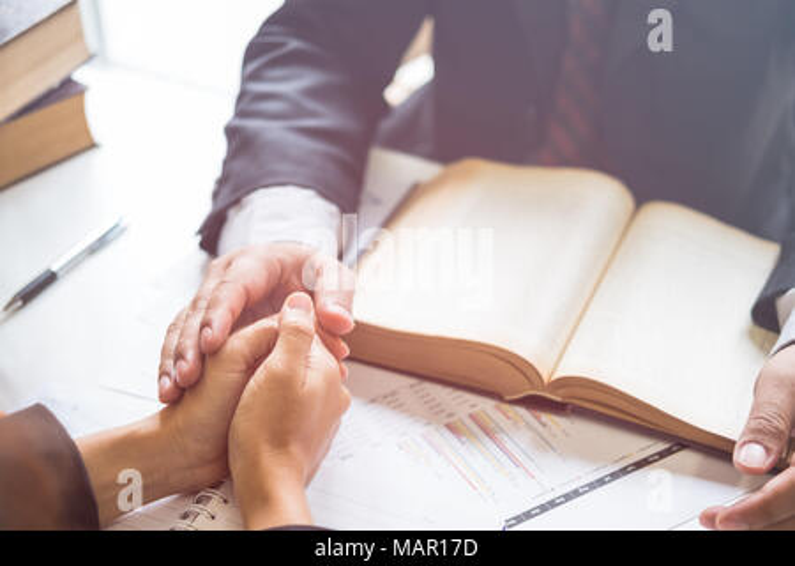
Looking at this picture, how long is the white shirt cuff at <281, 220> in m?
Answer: Around 0.090 metres.
